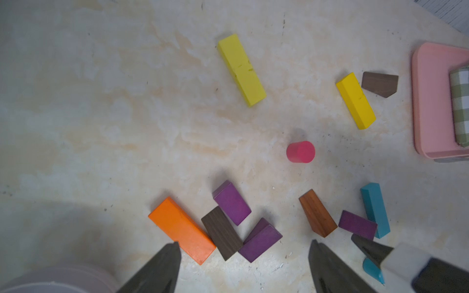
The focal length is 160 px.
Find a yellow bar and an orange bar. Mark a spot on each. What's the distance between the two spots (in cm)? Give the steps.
Yellow bar: pixel (230, 47), depth ≈ 22.3 cm
Orange bar: pixel (168, 216), depth ≈ 20.2 cm
Offset across the image ≈ 22.1 cm
Depth offset = 22.3 - 20.2 = 2.1 cm
Distance = √(offset across the image² + depth offset²) = √(22.1² + 2.1²) = 22.2 cm
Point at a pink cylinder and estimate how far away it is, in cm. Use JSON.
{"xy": [300, 151], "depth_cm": 23.2}
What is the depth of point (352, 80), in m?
0.276
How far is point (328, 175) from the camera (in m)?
0.280
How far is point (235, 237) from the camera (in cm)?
22.0
